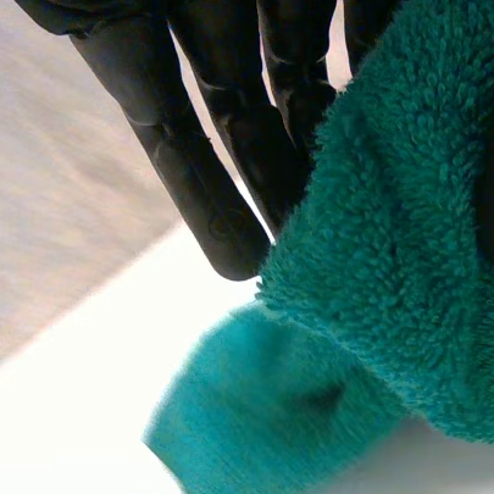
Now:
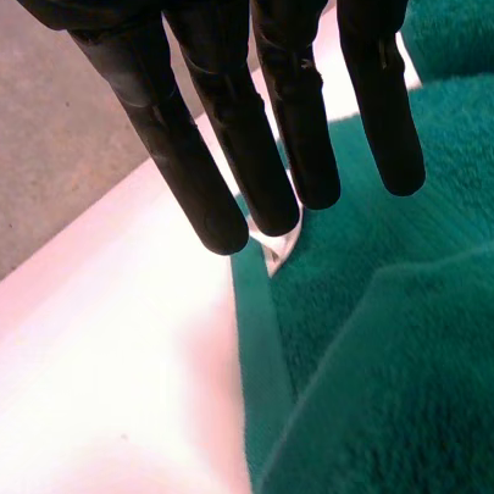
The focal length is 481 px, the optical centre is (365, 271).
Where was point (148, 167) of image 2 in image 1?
[101, 297]
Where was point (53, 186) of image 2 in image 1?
[8, 316]
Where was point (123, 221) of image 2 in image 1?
[61, 362]
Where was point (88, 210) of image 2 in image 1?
[39, 340]
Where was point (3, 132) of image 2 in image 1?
out of view
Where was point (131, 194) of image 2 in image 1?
[77, 328]
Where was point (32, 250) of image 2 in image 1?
out of view
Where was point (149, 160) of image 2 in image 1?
[105, 288]
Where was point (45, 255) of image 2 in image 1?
out of view
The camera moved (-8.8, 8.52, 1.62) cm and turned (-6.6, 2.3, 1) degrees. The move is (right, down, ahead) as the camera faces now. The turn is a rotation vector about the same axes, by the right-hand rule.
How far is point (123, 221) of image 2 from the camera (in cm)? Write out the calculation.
Match in image 1: (61, 362)
Lens distortion: small
Corrected for the turn = (61, 362) rotated by (6.6, -2.3, -1) degrees = (40, 313)
Parallax in y = 313 − 221 = 92 px
Pixels from centre = 313 − 271 = 42 px
Depth = (focal length × move down − pixels from centre × move ahead) / parallax = (481 × 8.52 − 42 × 1.62) / 92 = (4098.12 − 68.04) / 92 = 4030.08 / 92 = 43.8 cm
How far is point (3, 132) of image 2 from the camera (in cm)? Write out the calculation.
Match in image 1: out of view, so can't triangulate
Estimated depth ≈ 45.0 cm
